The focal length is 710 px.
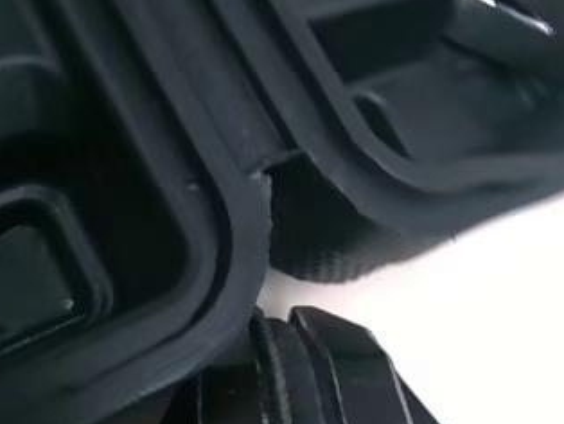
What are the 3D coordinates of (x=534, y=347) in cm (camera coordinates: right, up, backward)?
(4.3, -2.3, -12.2)

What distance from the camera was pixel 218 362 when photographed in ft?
0.246

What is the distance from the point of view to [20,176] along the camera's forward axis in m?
0.081

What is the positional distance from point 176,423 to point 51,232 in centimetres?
2.9

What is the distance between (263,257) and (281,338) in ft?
0.044

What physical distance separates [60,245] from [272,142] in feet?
0.092

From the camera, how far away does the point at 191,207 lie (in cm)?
6.8

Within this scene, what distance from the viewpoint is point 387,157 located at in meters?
0.079

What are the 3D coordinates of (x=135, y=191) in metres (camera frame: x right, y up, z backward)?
(-0.015, 0.002, -0.071)

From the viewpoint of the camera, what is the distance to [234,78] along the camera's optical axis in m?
0.078

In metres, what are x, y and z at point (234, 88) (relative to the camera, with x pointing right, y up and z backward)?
(-0.005, 0.013, -0.077)

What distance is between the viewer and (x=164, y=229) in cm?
6.8

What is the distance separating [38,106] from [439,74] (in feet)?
0.207

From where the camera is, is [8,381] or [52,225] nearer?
[8,381]

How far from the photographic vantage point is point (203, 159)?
0.231 feet

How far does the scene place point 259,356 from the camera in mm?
76

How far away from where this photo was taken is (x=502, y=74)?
4.67 inches
